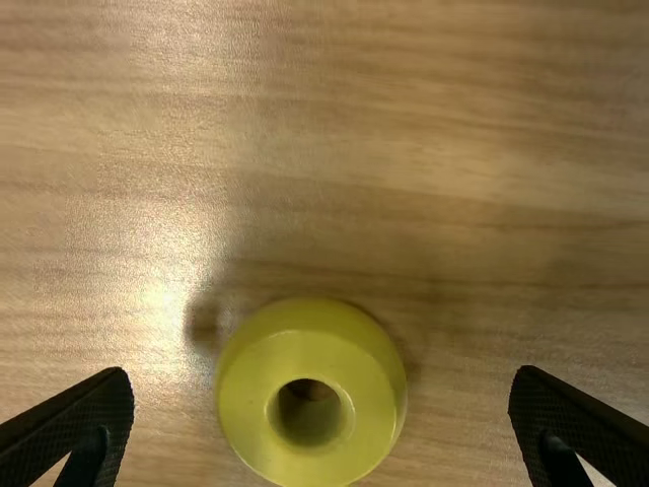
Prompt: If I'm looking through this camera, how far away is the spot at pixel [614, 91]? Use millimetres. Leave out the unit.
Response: 91

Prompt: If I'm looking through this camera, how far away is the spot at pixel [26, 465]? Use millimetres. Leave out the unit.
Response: 64

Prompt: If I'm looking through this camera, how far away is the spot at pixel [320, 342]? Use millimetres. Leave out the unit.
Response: 88

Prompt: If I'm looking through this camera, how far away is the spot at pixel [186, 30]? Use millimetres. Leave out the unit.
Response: 96

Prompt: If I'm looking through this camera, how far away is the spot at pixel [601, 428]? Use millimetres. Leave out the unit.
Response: 64

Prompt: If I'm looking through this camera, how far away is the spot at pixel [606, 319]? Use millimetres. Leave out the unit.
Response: 101

